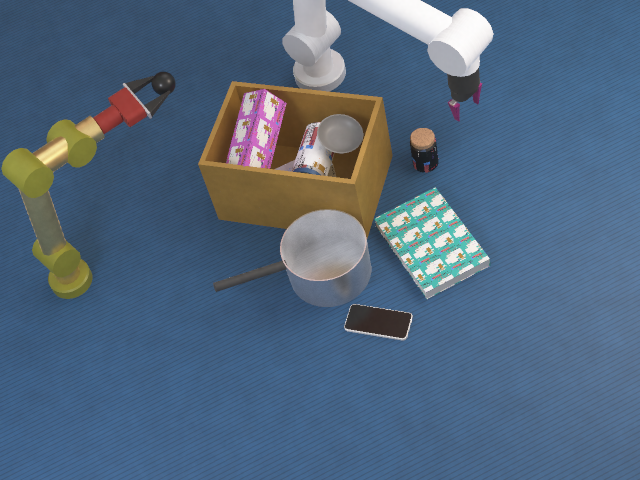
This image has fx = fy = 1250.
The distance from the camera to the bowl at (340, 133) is 10ft.
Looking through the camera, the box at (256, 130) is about 10ft away.
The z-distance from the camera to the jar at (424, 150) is 10ft.
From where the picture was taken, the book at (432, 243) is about 10ft away.
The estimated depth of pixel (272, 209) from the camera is 10ft.
